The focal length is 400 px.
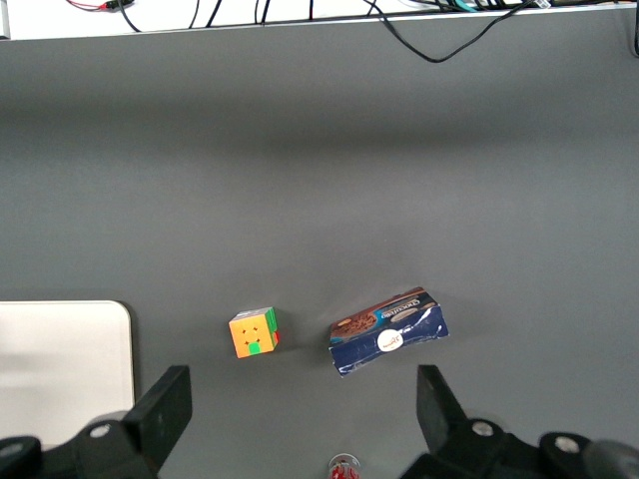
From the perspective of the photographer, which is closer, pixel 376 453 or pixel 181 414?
pixel 181 414

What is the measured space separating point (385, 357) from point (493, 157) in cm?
36.1

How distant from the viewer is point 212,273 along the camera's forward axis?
2.098 ft

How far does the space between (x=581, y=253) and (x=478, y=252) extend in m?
0.160

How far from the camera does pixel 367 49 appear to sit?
611 mm

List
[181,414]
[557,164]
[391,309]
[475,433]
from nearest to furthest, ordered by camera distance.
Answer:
[475,433], [181,414], [391,309], [557,164]

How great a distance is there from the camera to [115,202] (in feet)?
2.100

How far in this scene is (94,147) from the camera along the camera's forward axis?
2.084 ft

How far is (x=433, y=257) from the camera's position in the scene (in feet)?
2.062

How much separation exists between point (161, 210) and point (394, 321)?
0.403 m

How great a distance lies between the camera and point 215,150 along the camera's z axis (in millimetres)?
628

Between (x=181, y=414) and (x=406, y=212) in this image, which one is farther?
(x=406, y=212)

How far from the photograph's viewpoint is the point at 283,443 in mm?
653

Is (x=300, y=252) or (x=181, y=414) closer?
(x=181, y=414)

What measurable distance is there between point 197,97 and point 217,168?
0.375 feet

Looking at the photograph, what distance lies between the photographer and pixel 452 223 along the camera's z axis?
2.051 ft

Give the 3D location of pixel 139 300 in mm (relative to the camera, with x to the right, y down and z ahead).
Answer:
(-304, 105, 650)

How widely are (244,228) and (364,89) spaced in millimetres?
289

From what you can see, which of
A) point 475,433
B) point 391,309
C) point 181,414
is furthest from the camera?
point 391,309

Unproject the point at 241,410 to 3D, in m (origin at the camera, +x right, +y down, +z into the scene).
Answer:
(-0.138, 0.286, 0.651)

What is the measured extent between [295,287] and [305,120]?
26.7cm

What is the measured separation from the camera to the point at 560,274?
0.628m

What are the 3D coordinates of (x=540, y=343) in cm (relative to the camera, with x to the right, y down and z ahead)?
(34.1, 17.0, 63.2)
